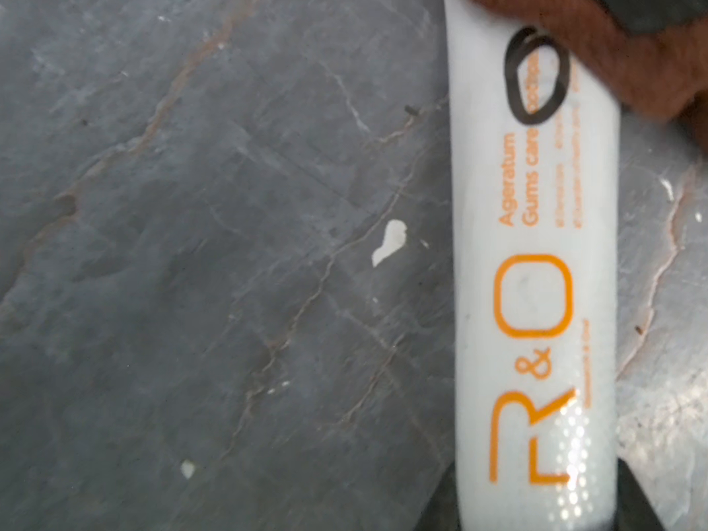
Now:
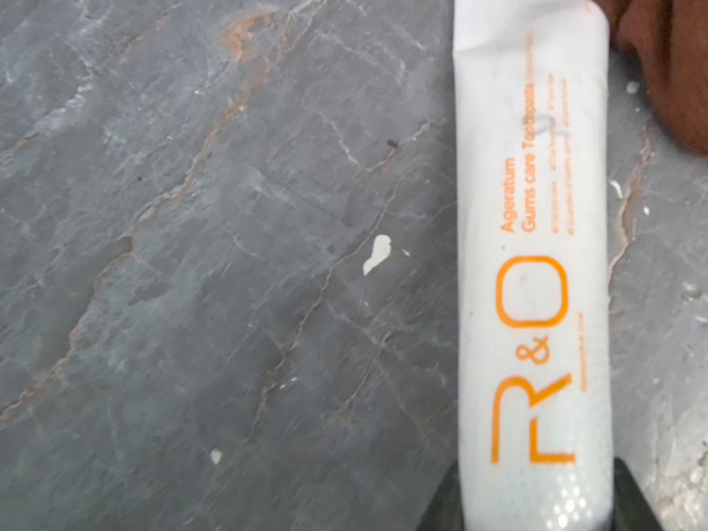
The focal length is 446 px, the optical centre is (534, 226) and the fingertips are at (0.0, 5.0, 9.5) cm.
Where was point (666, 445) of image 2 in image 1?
[702, 474]
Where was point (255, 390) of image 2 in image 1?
[238, 394]
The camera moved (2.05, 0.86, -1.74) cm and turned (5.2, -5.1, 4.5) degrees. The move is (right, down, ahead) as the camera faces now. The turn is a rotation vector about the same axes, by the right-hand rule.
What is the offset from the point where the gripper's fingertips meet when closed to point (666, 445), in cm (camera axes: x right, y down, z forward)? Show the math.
Same point in image 1: (702, 474)
Lens distortion: small
Without the rotation = (702, 474) rotated by (-5.2, 5.1, -4.5) degrees = (783, 525)
Shift in x = 783 − 666 = 117 px
Pixels from centre = 783 − 534 = 249 px
Depth = (focal length × move right − pixels from centre × move ahead) / shift = (446 × 2.05 − 249 × (-1.74)) / 117 = (914.3 − (-433.26)) / 117 = 1347.56 / 117 = 11.5 cm
Right of the camera ≈ 3.4 cm
Down from the camera ≈ 5.3 cm
From the fingertips = (right, down, depth) − fingertips = (3.4, 5.3, 11.5) − (0.0, 5.0, 9.5) = (3.4, 0.3, 2.0) cm
Would the fingertips close on that exact spot? no
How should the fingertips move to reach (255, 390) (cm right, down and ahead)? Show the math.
Same point in image 1: (238, 394)
Lens distortion: small
Without the rotation = (238, 394) rotated by (-5.2, 5.1, -4.5) degrees = (297, 453)
Shift in y = 453 − 390 = 63 px
Pixels from centre = 453 − 226 = 227 px
Depth = (focal length × move down − pixels from centre × move ahead) / shift = (446 × 0.86 − 227 × (-1.74)) / 63 = (383.56 − (-394.98)) / 63 = 778.54 / 63 = 12.4 cm
Right of the camera ≈ -7.8 cm
Down from the camera ≈ 4.3 cm
From the fingertips = (right, down, depth) − fingertips = (-7.8, 4.3, 12.4) − (0.0, 5.0, 9.5) = (-7.8, -0.7, 2.9) cm
Would the fingertips close on that exact spot? no
